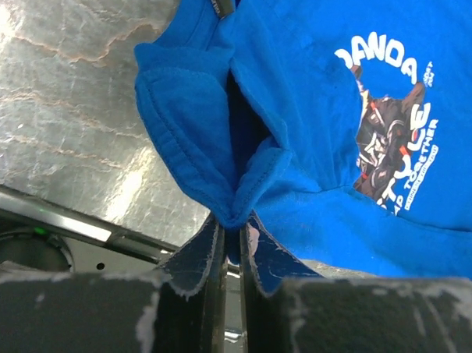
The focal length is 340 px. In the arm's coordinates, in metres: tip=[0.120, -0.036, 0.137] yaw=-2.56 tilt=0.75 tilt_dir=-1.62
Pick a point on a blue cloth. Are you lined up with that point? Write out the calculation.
Blue cloth: at (340, 107)
Where the gripper would land if lowered vertically: (151, 148)
Error right in the picture ≈ 0.180 m
Error up in the picture ≈ 0.021 m
Picture right, in the arm's axes = (cos(yaw), sin(yaw)) = (cos(-2.56), sin(-2.56)) = (-0.836, -0.549)
Picture up, in the arm's axes = (-sin(yaw), cos(yaw)) = (0.549, -0.836)
Move = error right * picture right + error up * picture up = 0.180 * (-0.836, -0.549) + 0.021 * (0.549, -0.836) = (-0.139, -0.116) m
New position = tip + move = (0.120, -0.036) + (-0.139, -0.116) = (-0.019, -0.152) m
Length of the move = sqrt((-0.139)^2 + (-0.116)^2) = 0.181 m
Lined up (within 0.02 m)? 0.181 >= 0.02, so no
